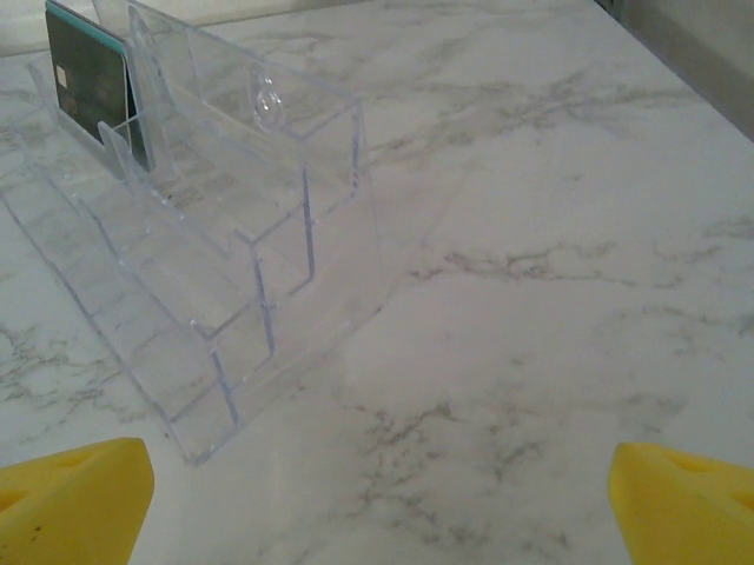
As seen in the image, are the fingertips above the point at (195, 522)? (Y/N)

Y.

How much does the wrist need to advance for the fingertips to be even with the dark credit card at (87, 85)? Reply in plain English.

Counting only the direction the gripper points, the dark credit card at (87, 85) is ahead of the jaw tips by 15.5 centimeters.

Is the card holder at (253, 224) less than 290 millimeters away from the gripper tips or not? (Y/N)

Y.

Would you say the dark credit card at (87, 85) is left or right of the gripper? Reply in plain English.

The lateral correction needed for the dark credit card at (87, 85) is to the left.

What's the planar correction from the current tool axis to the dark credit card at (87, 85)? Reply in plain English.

Aligning the claw with the dark credit card at (87, 85) in the gripper frame takes 13.3 centimeters to the left and 6.8 centimeters up.

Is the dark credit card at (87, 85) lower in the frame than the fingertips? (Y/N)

N.

